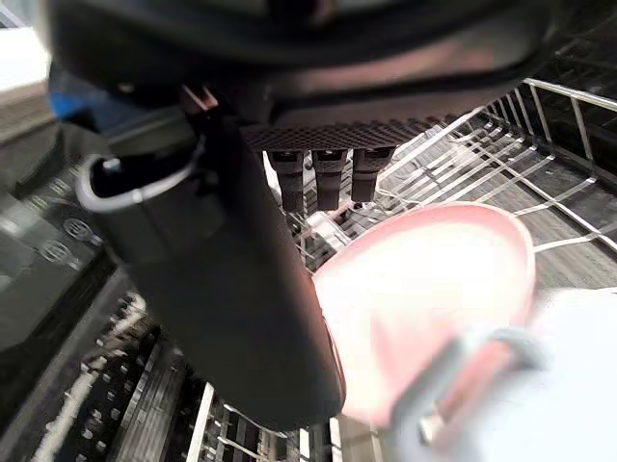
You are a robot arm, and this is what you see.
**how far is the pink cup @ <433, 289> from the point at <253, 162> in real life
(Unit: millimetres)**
212 mm

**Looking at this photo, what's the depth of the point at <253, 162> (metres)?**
0.06 m

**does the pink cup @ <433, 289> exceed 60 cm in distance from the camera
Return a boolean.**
false

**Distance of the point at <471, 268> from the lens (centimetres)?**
22 cm

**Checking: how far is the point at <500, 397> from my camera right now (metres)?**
0.11 m

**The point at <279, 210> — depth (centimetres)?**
7 cm

